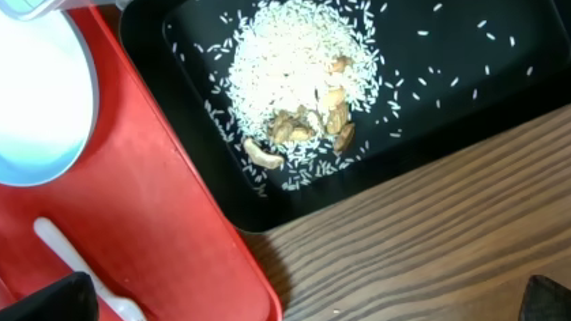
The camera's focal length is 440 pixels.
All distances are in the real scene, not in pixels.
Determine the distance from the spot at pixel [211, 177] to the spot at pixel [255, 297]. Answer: 0.124 m
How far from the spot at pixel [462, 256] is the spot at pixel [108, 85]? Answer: 0.312 m
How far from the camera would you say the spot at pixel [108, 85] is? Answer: 0.365 m
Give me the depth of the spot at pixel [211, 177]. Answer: 0.342 m
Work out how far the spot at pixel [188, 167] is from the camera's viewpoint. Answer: 0.370 m
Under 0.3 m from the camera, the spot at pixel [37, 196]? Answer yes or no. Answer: No
